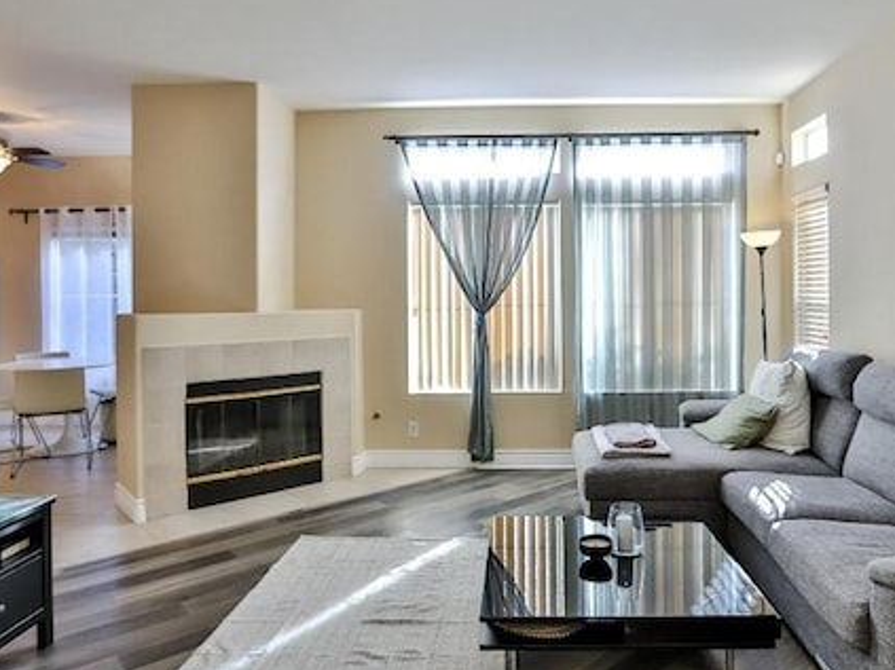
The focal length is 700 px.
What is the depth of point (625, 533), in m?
2.54
